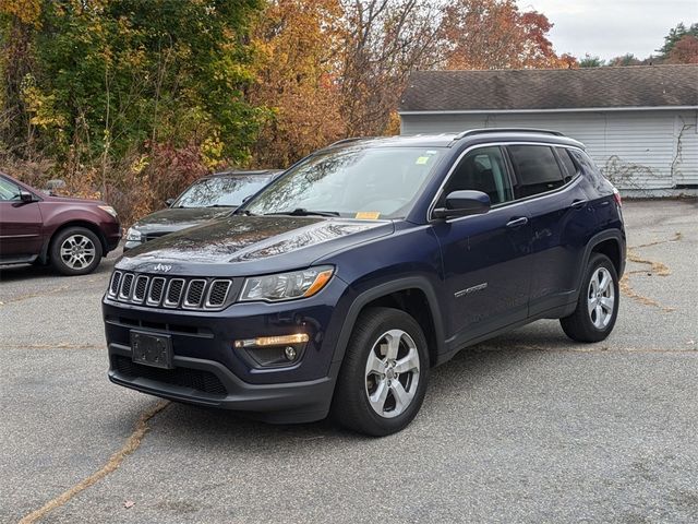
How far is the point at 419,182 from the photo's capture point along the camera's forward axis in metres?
5.11

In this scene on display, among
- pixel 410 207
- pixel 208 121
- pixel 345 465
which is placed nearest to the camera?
pixel 345 465

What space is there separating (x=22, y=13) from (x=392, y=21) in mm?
18848

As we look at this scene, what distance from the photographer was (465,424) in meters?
4.68

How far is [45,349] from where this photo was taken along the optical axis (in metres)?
6.77

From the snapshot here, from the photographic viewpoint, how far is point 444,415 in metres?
4.85

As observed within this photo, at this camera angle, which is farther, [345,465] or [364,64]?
[364,64]

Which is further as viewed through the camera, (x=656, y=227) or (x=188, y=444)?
(x=656, y=227)

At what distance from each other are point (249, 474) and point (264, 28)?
23.5 meters

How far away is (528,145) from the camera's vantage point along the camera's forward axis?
20.1 feet

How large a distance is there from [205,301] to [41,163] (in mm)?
13116

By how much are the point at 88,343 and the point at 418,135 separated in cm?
360

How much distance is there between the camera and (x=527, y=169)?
5973 mm

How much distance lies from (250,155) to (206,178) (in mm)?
9988

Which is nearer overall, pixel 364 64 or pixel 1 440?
pixel 1 440

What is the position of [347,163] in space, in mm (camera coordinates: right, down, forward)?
(-12, -746, 5652)

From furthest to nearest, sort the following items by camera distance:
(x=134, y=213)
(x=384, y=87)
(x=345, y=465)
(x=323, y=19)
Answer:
(x=384, y=87)
(x=323, y=19)
(x=134, y=213)
(x=345, y=465)

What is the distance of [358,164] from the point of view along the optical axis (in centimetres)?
557

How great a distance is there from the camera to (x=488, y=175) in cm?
556

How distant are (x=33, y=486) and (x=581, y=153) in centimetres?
526

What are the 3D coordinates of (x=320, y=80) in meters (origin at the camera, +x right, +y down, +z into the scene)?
(-1.15, -7.20, 29.64)

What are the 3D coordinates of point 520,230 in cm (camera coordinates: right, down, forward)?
(127, -23, 554)

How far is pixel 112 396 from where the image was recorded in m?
5.36
